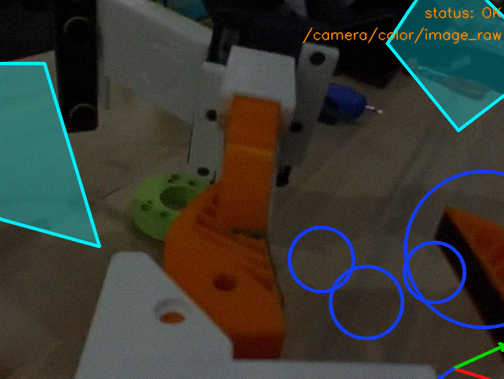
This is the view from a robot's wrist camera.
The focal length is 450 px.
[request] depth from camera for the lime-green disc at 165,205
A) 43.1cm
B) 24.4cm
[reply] A
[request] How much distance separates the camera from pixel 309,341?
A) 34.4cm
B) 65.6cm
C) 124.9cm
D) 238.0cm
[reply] A
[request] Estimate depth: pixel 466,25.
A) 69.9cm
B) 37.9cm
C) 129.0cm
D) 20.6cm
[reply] C
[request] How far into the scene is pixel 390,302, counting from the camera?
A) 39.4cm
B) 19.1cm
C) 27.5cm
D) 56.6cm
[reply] A
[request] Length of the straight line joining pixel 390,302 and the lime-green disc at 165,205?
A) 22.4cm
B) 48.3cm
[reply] A
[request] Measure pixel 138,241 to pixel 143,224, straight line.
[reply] 1.6cm.
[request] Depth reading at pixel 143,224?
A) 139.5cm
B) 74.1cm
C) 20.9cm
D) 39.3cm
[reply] D
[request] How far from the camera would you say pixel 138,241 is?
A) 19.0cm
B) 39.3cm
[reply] B
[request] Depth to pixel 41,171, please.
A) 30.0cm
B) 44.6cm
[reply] B
